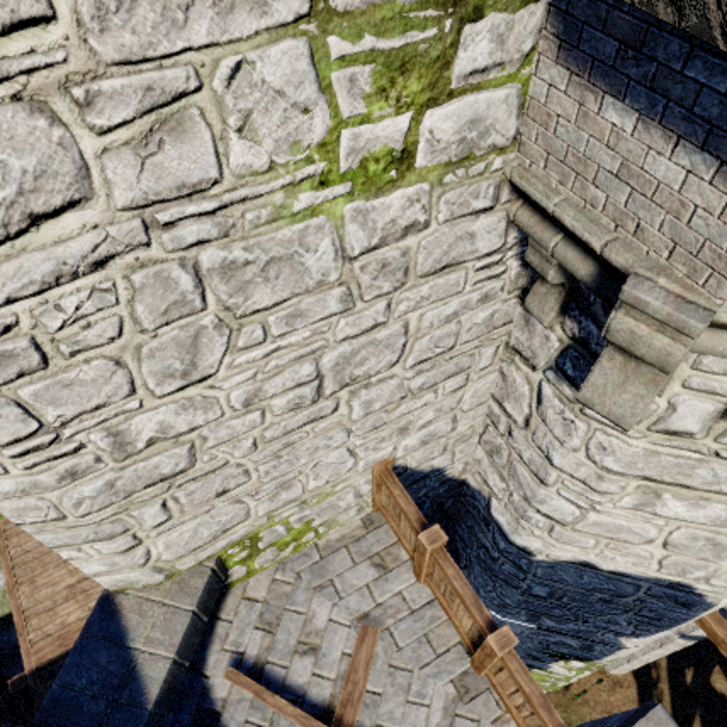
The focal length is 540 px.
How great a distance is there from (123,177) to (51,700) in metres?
4.77

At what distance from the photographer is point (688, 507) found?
5.29 metres

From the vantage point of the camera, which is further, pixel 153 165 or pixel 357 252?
pixel 357 252

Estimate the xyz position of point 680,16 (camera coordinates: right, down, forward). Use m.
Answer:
(1.20, -1.29, 2.10)

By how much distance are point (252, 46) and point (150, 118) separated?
0.54 meters

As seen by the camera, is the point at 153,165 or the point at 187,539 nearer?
the point at 153,165

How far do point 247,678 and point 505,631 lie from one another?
2.84 metres

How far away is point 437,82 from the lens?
10.3 feet

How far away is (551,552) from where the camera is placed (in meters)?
6.98

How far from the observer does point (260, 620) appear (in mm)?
6168

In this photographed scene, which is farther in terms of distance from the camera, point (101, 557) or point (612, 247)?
point (101, 557)

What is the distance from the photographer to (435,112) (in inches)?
128

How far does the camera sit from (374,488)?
21.0ft

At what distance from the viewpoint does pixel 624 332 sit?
10.5 ft

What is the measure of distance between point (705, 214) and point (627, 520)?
4.15 meters

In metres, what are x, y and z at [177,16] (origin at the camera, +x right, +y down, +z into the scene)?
(-0.72, -1.35, 2.34)

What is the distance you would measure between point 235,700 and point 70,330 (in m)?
4.61

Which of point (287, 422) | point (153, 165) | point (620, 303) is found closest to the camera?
point (153, 165)

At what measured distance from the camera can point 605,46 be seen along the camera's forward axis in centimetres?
293

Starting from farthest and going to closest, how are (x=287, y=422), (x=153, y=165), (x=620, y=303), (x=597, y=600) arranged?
(x=597, y=600)
(x=287, y=422)
(x=620, y=303)
(x=153, y=165)

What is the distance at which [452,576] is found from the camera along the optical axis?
533 centimetres

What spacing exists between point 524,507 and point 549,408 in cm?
192

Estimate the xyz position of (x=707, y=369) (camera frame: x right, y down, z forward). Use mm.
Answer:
(2556, 55, 3888)
